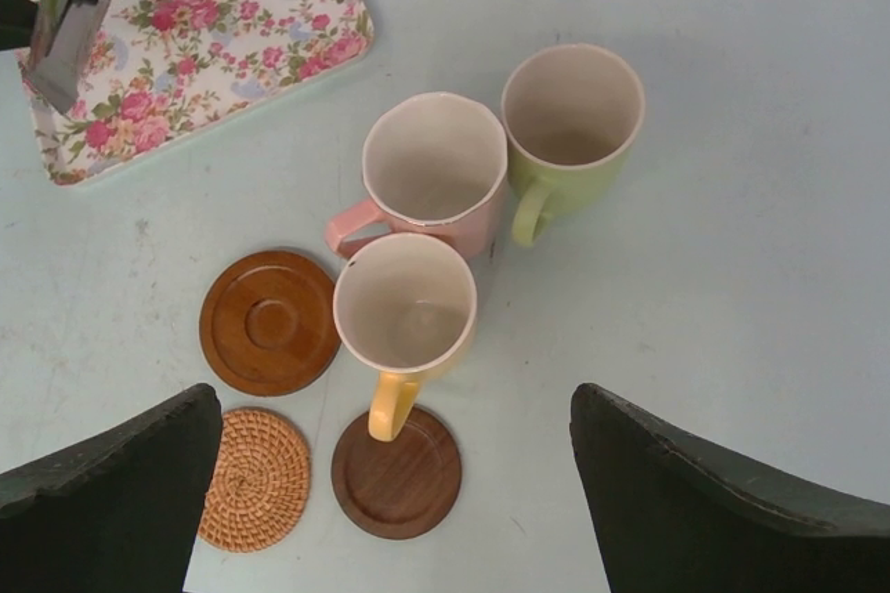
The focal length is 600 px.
Question: Of the two ends of the x-interval covering the yellow mug at (404, 295) and the green mug at (574, 96), which, left or right, is set by the green mug at (574, 96)?
Options: right | left
Answer: right

Question: If you widened the canvas to add room next to the pink mug at (436, 143) on the side away from the green mug at (574, 96), which edge would you extend, left or right?
Options: right | left
Answer: left

Question: If we cropped this photo down to only its right half, would the woven coaster at (257, 496) still be in it?
Options: yes | no
Answer: no

